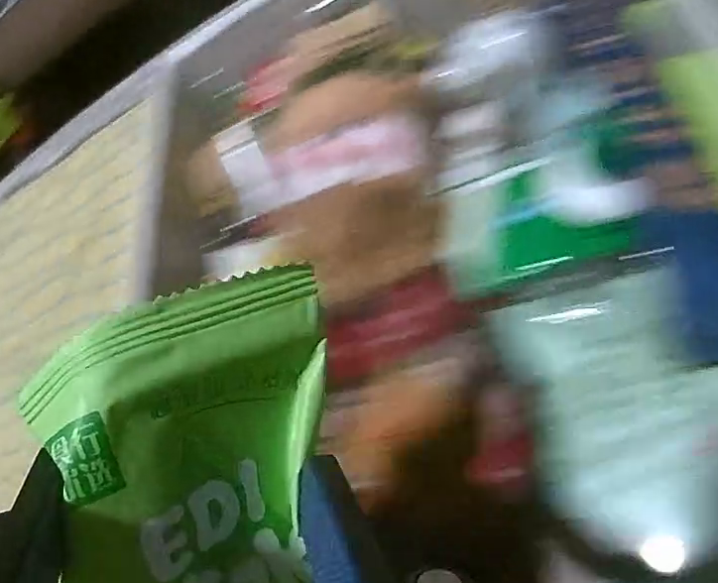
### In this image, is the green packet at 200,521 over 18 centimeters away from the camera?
No

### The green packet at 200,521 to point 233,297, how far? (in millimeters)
It's about 42 millimeters.

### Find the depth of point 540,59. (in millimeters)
That's 251 millimeters.

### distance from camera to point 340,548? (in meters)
About 0.089 meters.

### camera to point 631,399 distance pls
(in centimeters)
Around 19.2 centimeters.

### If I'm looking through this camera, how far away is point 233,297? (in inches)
I'd estimate 4.4 inches.

